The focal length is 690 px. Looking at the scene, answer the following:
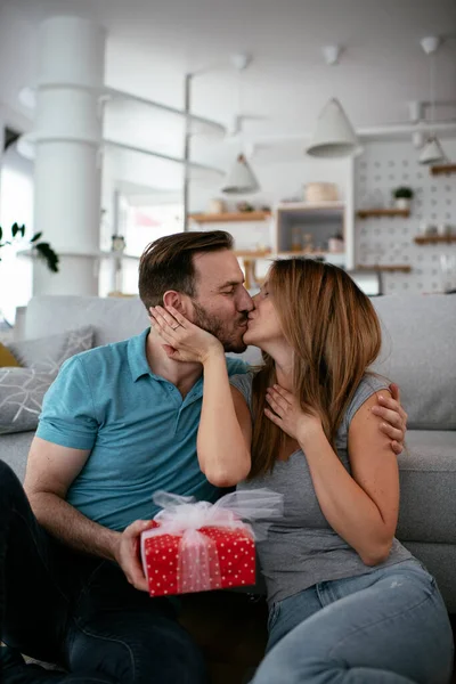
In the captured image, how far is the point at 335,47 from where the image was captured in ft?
18.7

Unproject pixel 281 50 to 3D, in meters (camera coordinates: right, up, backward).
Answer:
(0.45, 2.45, -5.80)

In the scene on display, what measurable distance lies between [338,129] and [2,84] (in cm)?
350

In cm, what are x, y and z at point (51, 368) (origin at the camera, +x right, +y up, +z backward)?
(-60, -9, -237)

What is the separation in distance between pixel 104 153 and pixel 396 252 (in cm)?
380

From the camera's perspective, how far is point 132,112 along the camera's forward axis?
668cm

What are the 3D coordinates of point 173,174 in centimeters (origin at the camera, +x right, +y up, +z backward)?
(-73, 224, -927)

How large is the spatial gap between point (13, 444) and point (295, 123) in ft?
21.4

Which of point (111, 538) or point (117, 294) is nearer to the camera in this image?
point (111, 538)

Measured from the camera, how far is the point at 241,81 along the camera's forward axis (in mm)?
6484

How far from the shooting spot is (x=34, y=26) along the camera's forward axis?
5.38 meters

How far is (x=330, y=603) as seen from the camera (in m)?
1.23

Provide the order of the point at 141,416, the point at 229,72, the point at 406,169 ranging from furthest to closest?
the point at 406,169
the point at 229,72
the point at 141,416

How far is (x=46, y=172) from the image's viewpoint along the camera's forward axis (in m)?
5.18

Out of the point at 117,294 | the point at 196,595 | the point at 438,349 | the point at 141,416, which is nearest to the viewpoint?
the point at 141,416

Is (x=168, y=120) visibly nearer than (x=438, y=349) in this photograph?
No

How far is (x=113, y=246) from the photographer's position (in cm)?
561

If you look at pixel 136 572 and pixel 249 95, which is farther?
pixel 249 95

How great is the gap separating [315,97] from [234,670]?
634 centimetres

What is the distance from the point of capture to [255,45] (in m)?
5.68

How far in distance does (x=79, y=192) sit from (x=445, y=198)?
4447 millimetres

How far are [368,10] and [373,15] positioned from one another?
0.29 ft

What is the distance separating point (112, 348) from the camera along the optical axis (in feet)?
5.16
